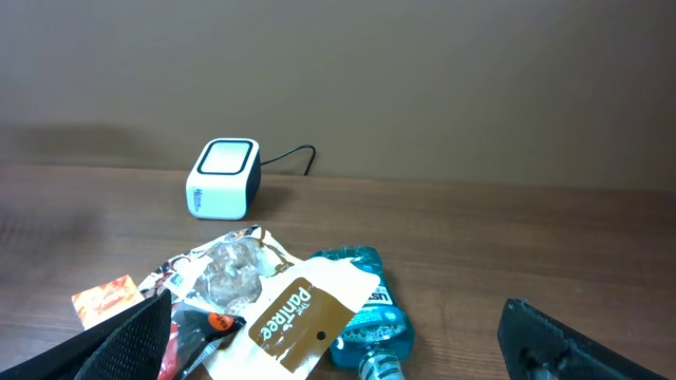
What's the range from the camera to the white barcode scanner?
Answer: About 48.4 centimetres.
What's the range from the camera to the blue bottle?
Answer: About 27.0 centimetres.
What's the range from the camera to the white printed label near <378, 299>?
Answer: About 30.3 centimetres.
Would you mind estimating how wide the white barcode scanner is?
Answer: About 10.5 centimetres.
